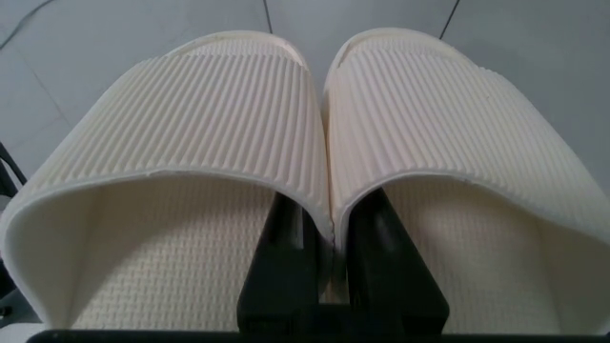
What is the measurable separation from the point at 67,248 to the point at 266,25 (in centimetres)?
46.2

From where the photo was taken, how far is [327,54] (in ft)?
1.371

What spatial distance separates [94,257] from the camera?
0.116m

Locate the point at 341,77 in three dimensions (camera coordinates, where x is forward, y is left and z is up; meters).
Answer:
(0.134, -0.016, 0.039)

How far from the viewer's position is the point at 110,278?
0.363 feet

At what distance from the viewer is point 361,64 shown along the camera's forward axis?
0.134 metres

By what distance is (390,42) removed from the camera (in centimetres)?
16.5

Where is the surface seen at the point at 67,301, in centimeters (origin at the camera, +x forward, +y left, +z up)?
(11.1, 8.6, -4.8)

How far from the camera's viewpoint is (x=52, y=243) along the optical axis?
0.338 feet

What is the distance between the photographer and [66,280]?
111mm

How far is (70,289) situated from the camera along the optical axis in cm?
11.2

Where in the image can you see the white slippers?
[219, 132]
